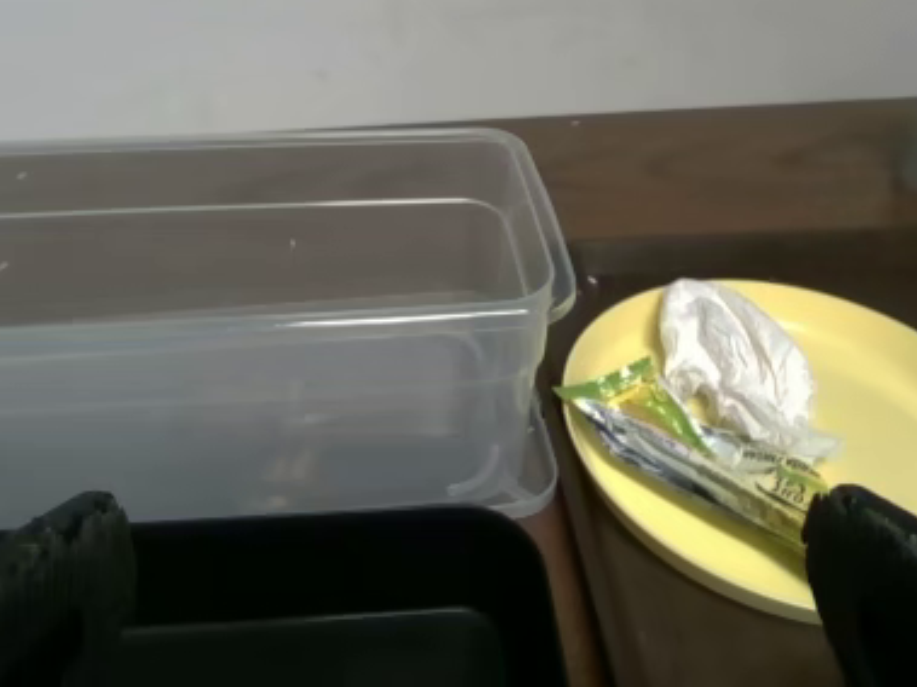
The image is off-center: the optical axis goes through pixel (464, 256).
[request] From the gripper's fingertips, what is the position of the white tissue, in centimetres? Axes: x right, y down, z forward.
[reply] [11.6, 1.4, 24.0]
